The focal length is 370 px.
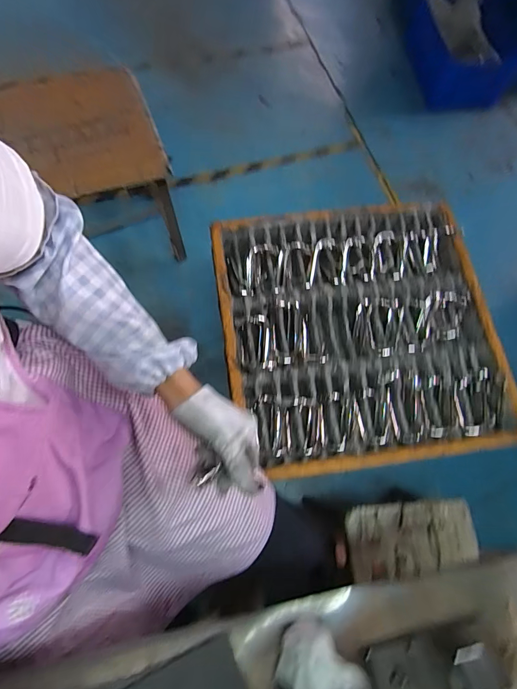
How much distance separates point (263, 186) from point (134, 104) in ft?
2.479

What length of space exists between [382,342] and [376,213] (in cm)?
32.5

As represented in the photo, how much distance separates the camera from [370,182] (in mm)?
1744

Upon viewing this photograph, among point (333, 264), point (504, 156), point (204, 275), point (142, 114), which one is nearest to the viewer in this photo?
point (333, 264)

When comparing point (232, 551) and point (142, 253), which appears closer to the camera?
point (232, 551)

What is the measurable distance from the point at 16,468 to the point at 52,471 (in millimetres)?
93

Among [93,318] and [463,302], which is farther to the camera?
[463,302]

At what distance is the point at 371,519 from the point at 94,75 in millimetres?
1412

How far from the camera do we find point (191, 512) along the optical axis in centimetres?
47.0

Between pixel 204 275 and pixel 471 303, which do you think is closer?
pixel 471 303

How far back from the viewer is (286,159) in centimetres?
173.5

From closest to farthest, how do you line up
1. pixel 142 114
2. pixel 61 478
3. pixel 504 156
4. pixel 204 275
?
1. pixel 61 478
2. pixel 142 114
3. pixel 204 275
4. pixel 504 156

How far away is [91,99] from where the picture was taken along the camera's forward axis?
103.6cm

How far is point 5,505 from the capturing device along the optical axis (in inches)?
10.47

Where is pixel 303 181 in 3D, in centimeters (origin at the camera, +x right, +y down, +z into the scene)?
(20.2, -73.3, 172.9)

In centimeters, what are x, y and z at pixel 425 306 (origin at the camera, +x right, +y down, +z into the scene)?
(35.8, -8.0, 81.0)

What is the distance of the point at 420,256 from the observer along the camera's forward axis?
86.8cm

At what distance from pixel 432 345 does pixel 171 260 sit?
3.346 feet

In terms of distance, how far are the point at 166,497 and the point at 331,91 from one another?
2122 mm

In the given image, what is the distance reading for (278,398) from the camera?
710 millimetres

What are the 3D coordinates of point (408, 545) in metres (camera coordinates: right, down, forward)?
(0.311, 0.418, 0.757)

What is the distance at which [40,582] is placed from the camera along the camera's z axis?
13.45 inches

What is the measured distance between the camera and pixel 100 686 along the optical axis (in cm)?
34.0
